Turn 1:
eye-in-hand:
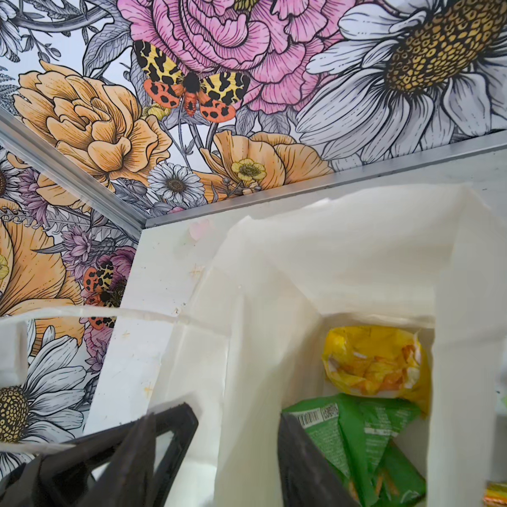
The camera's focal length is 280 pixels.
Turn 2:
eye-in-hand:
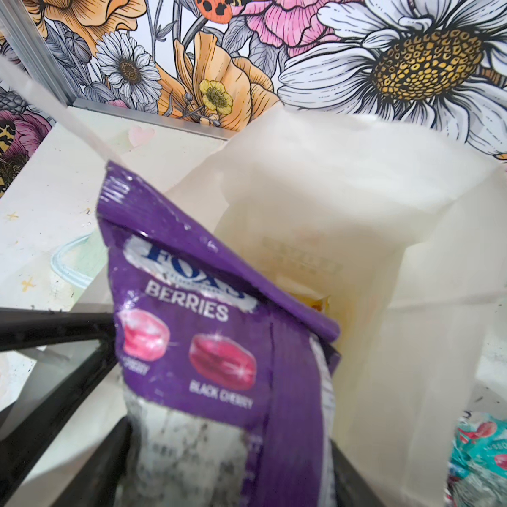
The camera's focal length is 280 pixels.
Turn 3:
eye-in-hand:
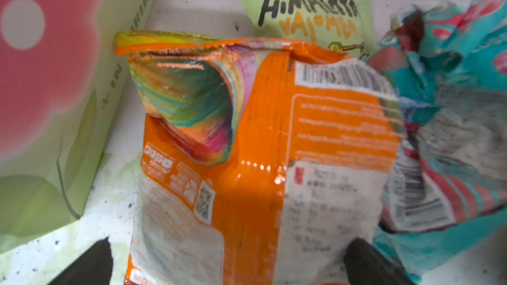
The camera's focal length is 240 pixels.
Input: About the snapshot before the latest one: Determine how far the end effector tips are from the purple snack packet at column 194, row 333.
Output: About 3.8cm straight-line.
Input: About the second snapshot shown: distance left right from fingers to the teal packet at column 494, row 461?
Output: About 24.6cm right.
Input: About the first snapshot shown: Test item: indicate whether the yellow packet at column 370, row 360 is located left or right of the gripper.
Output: Easy: right.
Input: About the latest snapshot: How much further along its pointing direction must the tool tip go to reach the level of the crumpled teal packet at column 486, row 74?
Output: About 3.2cm along the axis.
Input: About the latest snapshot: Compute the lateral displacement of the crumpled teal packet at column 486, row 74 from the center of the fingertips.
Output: Roughly 10.6cm right for the crumpled teal packet at column 486, row 74.
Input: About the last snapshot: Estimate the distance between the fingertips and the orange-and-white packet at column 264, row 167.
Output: I estimate 4.3cm.
